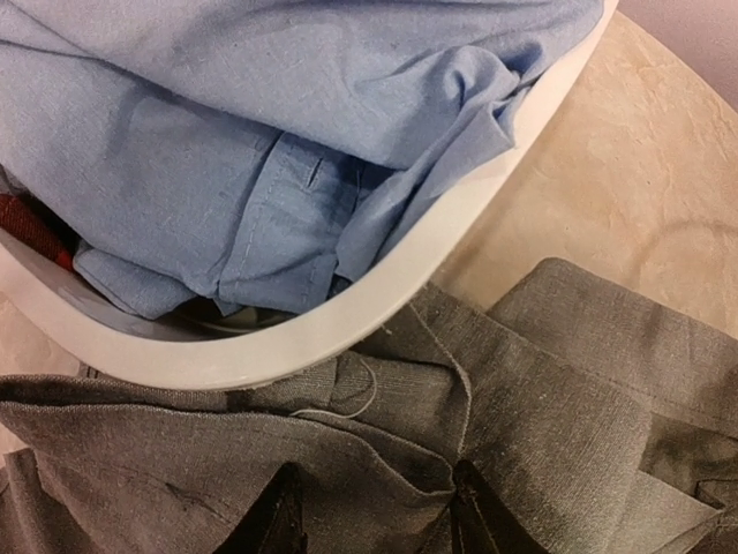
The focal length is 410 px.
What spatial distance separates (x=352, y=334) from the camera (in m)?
0.071

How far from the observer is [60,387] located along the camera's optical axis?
9.0 centimetres

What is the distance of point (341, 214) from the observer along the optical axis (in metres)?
0.113

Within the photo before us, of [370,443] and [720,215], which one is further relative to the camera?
[720,215]

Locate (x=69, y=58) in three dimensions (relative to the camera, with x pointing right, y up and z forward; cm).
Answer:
(-8.4, 6.1, 8.0)

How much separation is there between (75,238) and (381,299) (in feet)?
0.311

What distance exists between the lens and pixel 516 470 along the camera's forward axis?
97 millimetres

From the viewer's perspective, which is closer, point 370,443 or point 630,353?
point 370,443

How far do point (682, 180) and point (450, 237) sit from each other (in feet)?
0.731

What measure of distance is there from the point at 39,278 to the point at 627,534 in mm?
192

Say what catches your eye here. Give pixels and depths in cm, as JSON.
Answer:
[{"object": "white basin", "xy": [392, 294], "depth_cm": 7.4}]

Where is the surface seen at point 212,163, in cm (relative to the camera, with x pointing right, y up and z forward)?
(-4.5, 3.3, 10.8)

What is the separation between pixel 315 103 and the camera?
0.301 feet

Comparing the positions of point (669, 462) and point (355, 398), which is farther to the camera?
point (669, 462)

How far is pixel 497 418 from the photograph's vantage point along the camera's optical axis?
109mm

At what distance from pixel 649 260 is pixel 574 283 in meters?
0.088

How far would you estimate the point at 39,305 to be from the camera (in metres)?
0.065

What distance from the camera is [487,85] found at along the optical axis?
8.8 cm
